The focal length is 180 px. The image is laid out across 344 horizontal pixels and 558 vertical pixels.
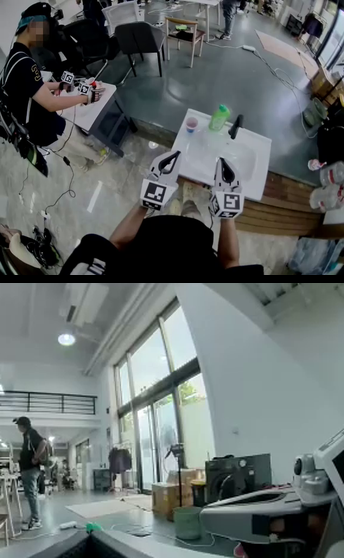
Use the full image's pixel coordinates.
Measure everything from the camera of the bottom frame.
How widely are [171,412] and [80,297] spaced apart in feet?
11.637

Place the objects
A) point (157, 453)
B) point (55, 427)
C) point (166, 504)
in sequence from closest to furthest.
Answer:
point (166, 504)
point (157, 453)
point (55, 427)

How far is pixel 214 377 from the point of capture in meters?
2.946

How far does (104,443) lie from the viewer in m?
5.462

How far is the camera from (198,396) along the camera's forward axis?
11.610 ft

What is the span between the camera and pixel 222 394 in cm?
284.9

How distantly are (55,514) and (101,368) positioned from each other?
16.405 ft

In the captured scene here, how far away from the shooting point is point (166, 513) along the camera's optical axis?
269.5cm

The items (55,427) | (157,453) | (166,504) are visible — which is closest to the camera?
(166,504)

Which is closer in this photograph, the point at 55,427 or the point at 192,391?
the point at 192,391

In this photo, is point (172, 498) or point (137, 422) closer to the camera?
point (172, 498)

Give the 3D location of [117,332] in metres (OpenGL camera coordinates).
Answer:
(-1.291, 2.439, -4.566)

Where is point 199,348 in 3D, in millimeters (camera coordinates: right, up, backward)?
(507, 1181, -3124)

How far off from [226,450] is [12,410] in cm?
557.5

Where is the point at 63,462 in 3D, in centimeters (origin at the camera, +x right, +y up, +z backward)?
(-365.7, -147.7, -531.0)

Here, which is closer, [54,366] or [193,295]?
[193,295]

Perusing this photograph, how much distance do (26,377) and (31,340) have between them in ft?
4.371

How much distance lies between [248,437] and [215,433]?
1.670 feet

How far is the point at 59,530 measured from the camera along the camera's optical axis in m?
1.673

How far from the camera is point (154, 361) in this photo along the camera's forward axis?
4.395 meters

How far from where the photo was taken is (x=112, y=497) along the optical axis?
13.160 feet

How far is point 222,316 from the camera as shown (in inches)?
110.51

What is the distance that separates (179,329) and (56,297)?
3.384 meters
